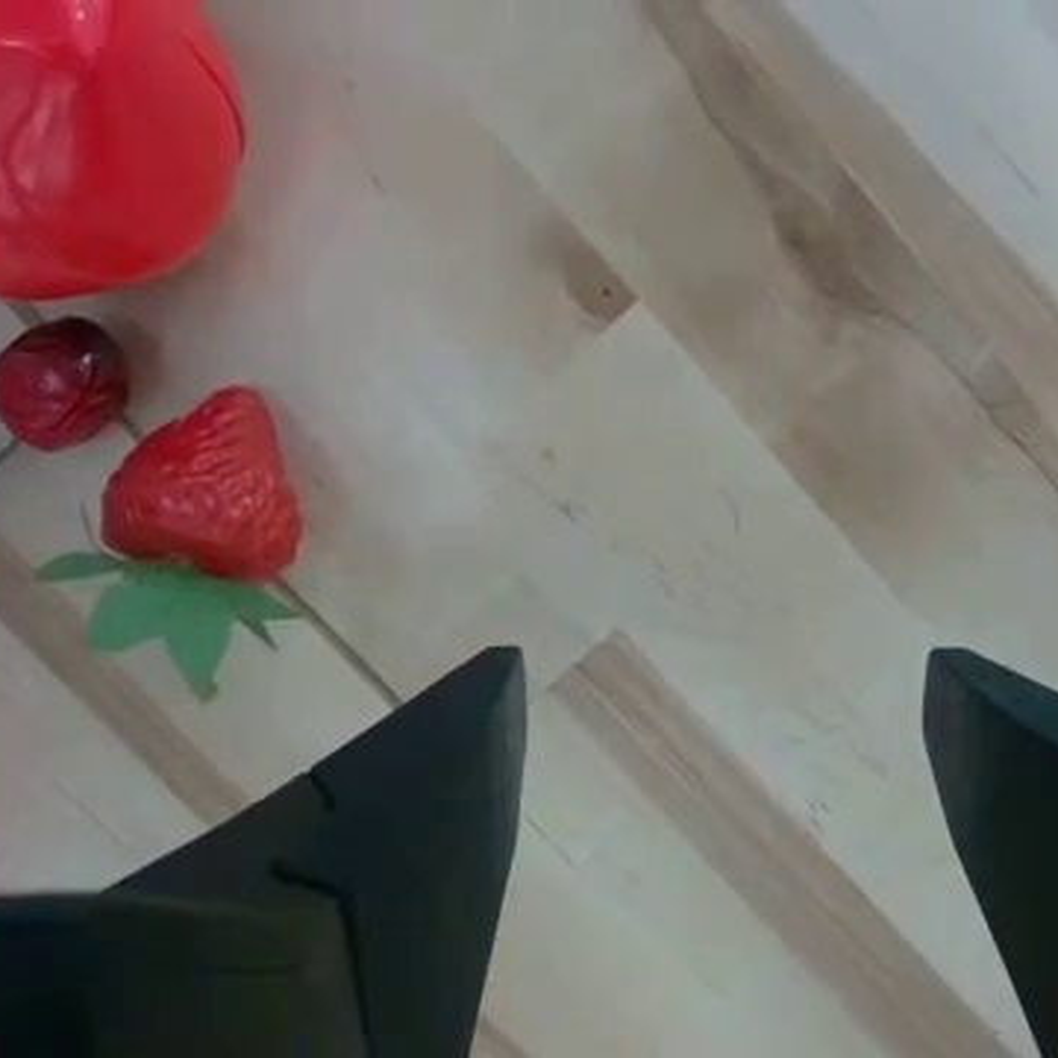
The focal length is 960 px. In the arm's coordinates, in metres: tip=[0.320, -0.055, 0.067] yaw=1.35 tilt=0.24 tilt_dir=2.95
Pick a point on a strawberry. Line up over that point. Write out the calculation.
Strawberry: pixel (210, 486)
Going straight down, the gripper lands at: (718, 575)
Gap right in the image ≈ -0.083 m
Gap up in the image ≈ 0.019 m
Image right, in the arm's axes = (cos(yaw), sin(yaw)) = (cos(1.35), sin(1.35)) = (0.219, 0.976)
Image up, in the arm's axes = (-sin(yaw), cos(yaw)) = (-0.976, 0.219)
Move = gap right · image right + gap up · image up = -0.083 · (0.219, 0.976) + 0.019 · (-0.976, 0.219) = (-0.037, -0.077) m
New position = tip + move = (0.320, -0.055) + (-0.037, -0.077) = (0.283, -0.132) m
Length of the move = √((-0.037)² + (-0.077)²) = 0.085 m
Lined up already (within 0.02 m)? 0.085 ≥ 0.02, so no
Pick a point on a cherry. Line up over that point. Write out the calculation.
Cherry: pixel (57, 386)
Going straight down, the gripper lands at: (718, 575)
Gap right in the image ≈ -0.112 m
Gap up in the image ≈ 0.035 m
Image right, in the arm's axes = (cos(yaw), sin(yaw)) = (cos(1.35), sin(1.35)) = (0.219, 0.976)
Image up, in the arm's axes = (-sin(yaw), cos(yaw)) = (-0.976, 0.219)
Move = gap right · image right + gap up · image up = -0.112 · (0.219, 0.976) + 0.035 · (-0.976, 0.219) = (-0.059, -0.102) m
New position = tip + move = (0.320, -0.055) + (-0.059, -0.102) = (0.261, -0.157) m
Length of the move = √((-0.059)² + (-0.102)²) = 0.118 m
Lined up already (within 0.02 m)? 0.118 ≥ 0.02, so no
